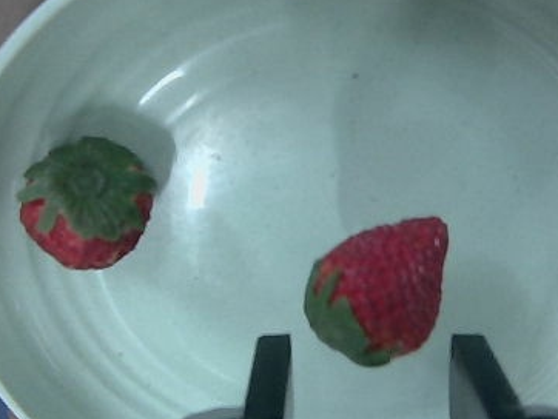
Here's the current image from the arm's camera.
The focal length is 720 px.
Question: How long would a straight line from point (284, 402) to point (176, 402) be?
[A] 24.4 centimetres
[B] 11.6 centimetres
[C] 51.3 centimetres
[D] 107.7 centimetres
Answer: B

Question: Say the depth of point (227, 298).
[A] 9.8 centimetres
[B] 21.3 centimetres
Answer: B

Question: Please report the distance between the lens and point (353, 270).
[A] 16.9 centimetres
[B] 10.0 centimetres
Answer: A

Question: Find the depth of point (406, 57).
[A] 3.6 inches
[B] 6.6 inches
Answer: B

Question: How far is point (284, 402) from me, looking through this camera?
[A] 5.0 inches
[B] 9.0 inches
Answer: A

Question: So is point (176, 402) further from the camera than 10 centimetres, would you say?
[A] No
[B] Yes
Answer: B

